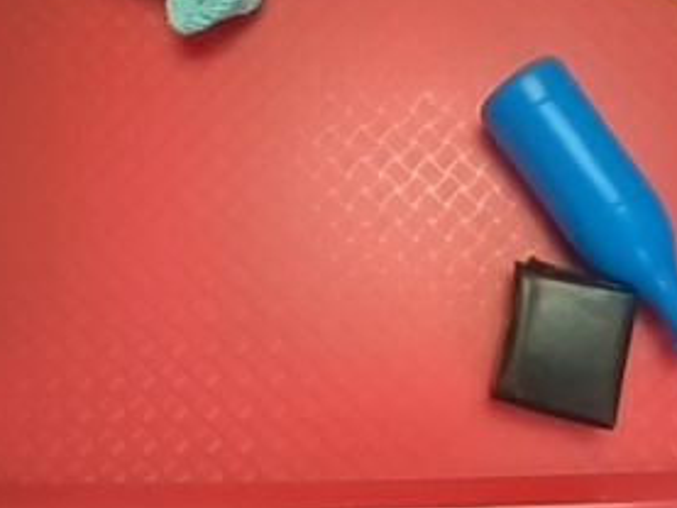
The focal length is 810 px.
Moving the bright blue plastic bottle at (600,196) the greatest distance sideways to touch a side border, which border, left or right, would it touch?
Answer:
Left
Want the red tray at (182,345) closer to the image centre? Push it from which side, right or left?
Answer:
Left
After applying np.flipud to the image, which would appear lower, the small black block at (565,345) or the bright blue plastic bottle at (600,196)?
Answer:
The bright blue plastic bottle
